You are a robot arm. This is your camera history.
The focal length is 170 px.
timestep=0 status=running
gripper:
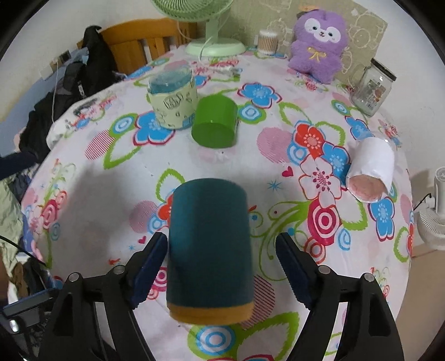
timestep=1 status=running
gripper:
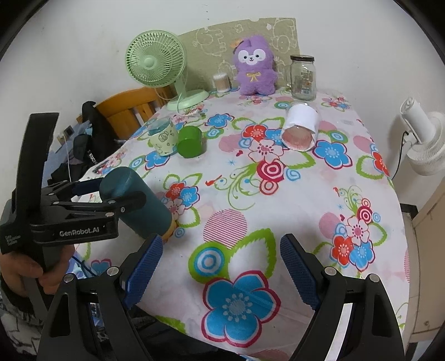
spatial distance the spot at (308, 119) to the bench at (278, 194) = 15 centimeters
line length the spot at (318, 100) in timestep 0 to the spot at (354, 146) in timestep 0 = 12 centimeters
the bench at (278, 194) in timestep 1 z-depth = 24 centimeters
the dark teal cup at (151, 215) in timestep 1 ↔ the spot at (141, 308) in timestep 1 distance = 13 centimeters
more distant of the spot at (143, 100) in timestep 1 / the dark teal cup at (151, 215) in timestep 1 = The spot at (143, 100) in timestep 1
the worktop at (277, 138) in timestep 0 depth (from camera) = 22 centimeters
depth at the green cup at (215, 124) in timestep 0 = 17 centimeters
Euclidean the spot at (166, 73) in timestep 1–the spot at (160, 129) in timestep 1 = 28 centimeters
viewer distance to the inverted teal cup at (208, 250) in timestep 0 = 10 centimeters
